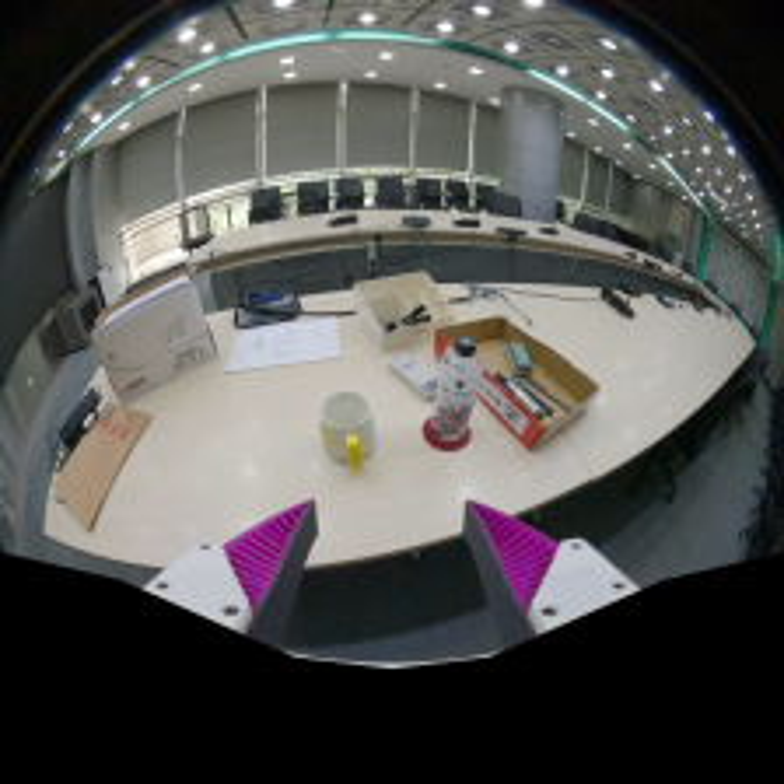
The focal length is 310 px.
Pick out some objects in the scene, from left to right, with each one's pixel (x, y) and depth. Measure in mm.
- cardboard box: [159, 334]; 565 mm
- black office chair: [194, 225]; 3763 mm
- white paper sheet: [260, 348]; 747 mm
- black office chair: [267, 204]; 3680 mm
- white and yellow mug: [344, 421]; 536 mm
- black office chair: [348, 190]; 4349 mm
- white box: [383, 299]; 768 mm
- black office chair: [390, 194]; 4411 mm
- white power strip: [425, 383]; 621 mm
- black office chair: [428, 190]; 4845 mm
- black office chair: [456, 194]; 5147 mm
- plastic bottle: [460, 376]; 436 mm
- black office chair: [484, 194]; 5284 mm
- black office chair: [505, 204]; 3074 mm
- cardboard box: [572, 383]; 632 mm
- black office chair: [586, 222]; 2932 mm

